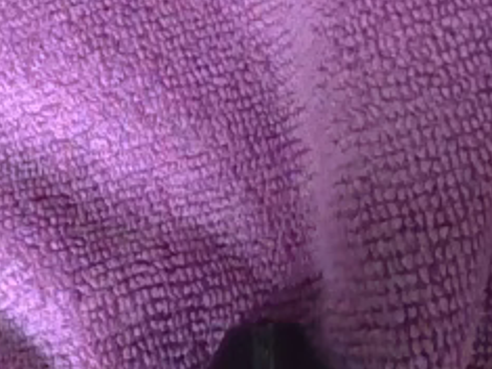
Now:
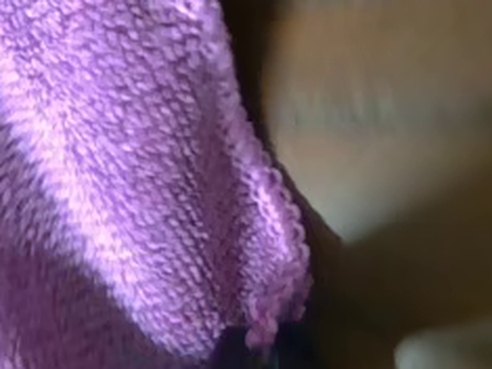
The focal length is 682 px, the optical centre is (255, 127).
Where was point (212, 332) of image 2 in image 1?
moved
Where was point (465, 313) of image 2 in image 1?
moved
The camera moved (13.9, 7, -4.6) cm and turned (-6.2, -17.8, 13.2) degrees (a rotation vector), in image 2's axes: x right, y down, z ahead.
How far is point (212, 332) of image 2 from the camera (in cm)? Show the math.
Same point in image 1: it moved, so can't triangulate
Depth ≈ 10.0 cm
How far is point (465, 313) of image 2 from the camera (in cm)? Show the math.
Same point in image 1: it moved, so can't triangulate
Depth ≈ 8.5 cm
